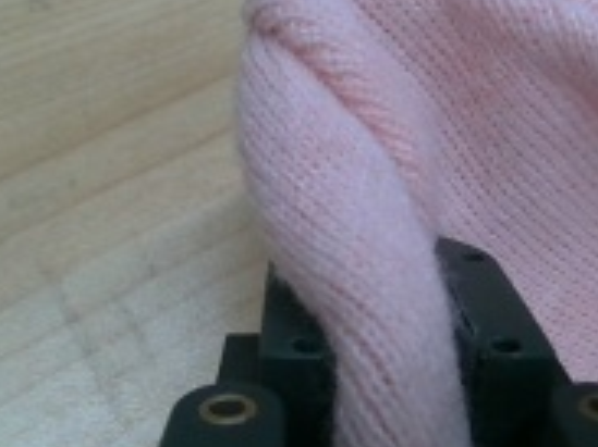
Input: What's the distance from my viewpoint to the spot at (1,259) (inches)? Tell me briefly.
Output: In this image, the depth of the spot at (1,259) is roughly 4.9 in.
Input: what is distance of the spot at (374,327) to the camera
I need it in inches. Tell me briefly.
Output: In this image, the depth of the spot at (374,327) is roughly 3.1 in.
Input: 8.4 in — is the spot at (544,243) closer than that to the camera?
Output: Yes.
